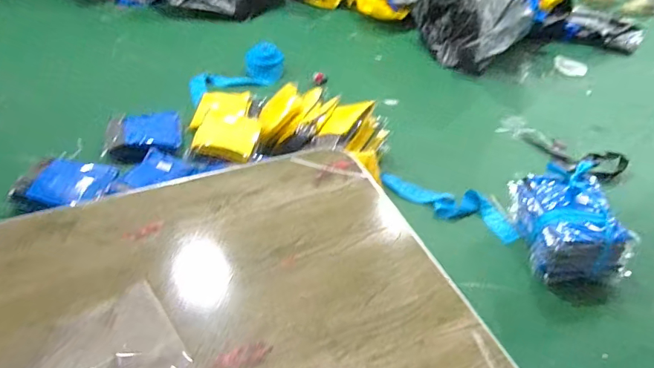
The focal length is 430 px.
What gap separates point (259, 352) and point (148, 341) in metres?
0.145

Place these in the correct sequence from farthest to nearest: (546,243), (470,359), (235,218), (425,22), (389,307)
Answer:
1. (425,22)
2. (546,243)
3. (235,218)
4. (389,307)
5. (470,359)

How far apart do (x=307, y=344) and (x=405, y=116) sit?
1.448m

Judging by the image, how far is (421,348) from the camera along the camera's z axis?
0.581 meters

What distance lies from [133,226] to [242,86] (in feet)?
4.137

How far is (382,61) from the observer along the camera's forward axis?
2.334 metres

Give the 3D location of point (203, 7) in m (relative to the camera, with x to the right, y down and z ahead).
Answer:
(-0.733, -1.051, 2.530)

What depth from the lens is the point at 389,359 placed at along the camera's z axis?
56.7cm

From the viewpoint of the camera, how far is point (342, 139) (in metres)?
1.401

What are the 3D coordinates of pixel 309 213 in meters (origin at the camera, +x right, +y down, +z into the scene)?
(-0.031, 0.052, 0.763)

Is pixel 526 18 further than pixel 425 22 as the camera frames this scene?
No

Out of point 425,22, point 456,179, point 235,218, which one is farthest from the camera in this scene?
point 425,22

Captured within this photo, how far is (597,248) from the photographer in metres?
1.148

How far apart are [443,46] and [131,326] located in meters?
2.061

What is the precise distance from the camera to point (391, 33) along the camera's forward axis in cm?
240.6

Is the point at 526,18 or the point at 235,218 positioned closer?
the point at 235,218

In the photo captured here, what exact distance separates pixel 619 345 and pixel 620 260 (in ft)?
0.736

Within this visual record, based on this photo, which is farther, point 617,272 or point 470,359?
point 617,272

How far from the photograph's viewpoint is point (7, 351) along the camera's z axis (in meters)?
0.527

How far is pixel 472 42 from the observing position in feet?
6.876

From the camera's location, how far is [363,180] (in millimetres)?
827

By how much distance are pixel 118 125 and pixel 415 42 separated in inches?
61.73

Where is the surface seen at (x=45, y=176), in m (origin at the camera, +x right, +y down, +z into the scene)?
(-0.804, -0.020, 1.220)
